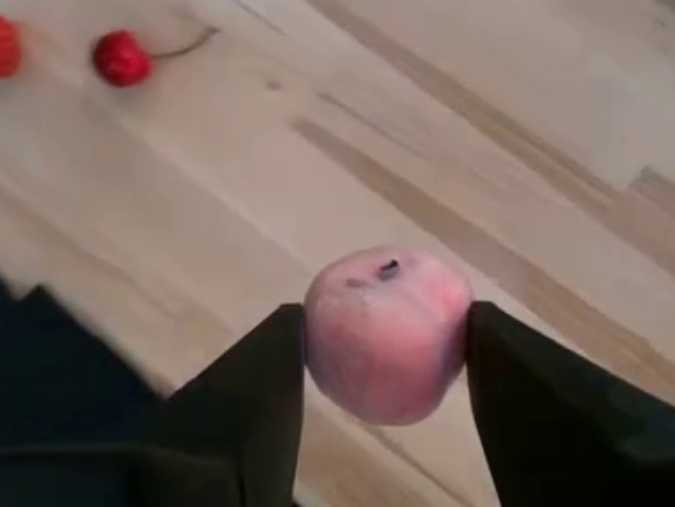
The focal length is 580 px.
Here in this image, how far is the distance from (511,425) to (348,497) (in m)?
0.22

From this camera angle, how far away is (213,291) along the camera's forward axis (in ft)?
0.88

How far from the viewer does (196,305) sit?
0.27 meters

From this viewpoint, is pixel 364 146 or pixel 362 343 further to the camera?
pixel 364 146

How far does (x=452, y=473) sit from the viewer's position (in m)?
0.26

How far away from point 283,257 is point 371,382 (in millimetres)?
154

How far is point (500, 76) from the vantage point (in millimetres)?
218

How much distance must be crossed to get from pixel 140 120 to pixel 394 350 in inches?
7.66

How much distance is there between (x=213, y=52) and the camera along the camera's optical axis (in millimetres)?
239

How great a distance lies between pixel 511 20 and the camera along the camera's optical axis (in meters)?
0.21

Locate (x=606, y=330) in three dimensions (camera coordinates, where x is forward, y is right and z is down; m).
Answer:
(0.234, 0.107, 0.030)

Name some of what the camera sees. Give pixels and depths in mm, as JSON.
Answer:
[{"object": "pink round fruit", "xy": [384, 309], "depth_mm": 103}]

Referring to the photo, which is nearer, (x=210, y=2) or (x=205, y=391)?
(x=205, y=391)

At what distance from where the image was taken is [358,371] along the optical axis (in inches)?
4.18

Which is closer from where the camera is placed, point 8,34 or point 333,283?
point 333,283

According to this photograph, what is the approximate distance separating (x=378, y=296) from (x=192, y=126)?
0.568 ft

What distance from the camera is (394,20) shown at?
221mm

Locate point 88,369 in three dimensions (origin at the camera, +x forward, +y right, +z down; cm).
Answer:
(28.3, -12.0, 5.6)
